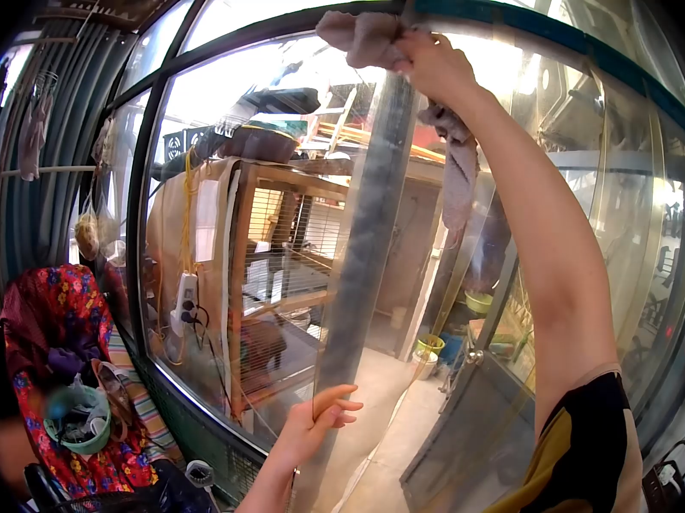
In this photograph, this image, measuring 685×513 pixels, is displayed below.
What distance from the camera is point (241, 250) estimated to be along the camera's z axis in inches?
30.50

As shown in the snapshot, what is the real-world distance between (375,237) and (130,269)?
0.957 meters

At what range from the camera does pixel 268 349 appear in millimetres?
1459

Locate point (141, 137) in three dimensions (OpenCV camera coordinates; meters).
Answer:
(-0.737, -0.447, 0.683)

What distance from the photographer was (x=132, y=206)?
0.730 m

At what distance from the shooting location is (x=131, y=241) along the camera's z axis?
760 millimetres

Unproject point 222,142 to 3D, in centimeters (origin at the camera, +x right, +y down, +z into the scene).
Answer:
(-67.7, -64.9, 127.8)

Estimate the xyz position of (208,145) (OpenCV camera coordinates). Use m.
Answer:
(-0.705, -0.593, 1.173)

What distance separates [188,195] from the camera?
0.712 metres

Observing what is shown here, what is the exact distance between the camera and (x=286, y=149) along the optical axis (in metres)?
0.829

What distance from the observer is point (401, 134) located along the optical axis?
303mm

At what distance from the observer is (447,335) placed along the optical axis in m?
2.802

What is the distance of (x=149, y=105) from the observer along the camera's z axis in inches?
25.95
